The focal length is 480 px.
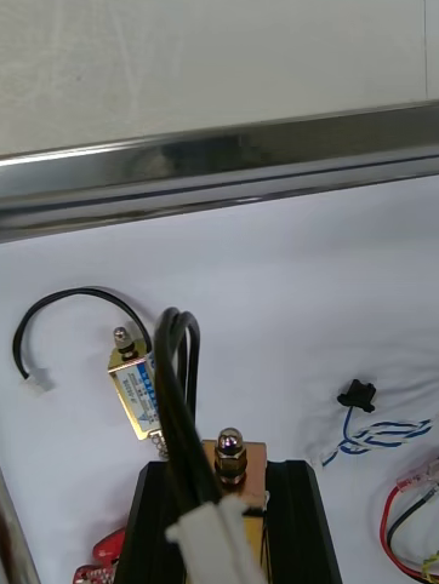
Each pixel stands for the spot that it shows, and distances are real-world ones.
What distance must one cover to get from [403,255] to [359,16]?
8.0 centimetres

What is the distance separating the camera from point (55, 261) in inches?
6.29

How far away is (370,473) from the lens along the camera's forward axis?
0.199 metres

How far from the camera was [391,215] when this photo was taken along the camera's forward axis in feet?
0.527

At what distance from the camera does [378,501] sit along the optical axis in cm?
20.4

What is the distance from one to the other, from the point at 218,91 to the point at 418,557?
0.213 meters

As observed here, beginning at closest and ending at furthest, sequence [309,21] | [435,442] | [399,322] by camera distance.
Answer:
[309,21]
[399,322]
[435,442]

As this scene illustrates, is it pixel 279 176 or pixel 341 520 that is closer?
pixel 279 176

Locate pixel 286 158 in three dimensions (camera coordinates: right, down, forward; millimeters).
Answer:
(18, -35, 123)

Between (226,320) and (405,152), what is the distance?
8.2cm

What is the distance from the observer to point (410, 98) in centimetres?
14.9

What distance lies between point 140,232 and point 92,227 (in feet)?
0.051

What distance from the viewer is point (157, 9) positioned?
0.136 m

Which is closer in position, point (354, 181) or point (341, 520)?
point (354, 181)

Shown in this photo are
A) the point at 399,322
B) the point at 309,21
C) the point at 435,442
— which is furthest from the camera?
the point at 435,442

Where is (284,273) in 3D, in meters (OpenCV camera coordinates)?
(0.023, -0.007, 0.166)

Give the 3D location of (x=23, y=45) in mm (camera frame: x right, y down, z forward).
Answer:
(-59, -74, 138)

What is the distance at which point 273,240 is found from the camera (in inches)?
6.36

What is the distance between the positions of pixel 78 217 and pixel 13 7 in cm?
6.5

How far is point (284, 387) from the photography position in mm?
182

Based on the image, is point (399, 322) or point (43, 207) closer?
point (43, 207)

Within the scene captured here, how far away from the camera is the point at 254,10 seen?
137 mm
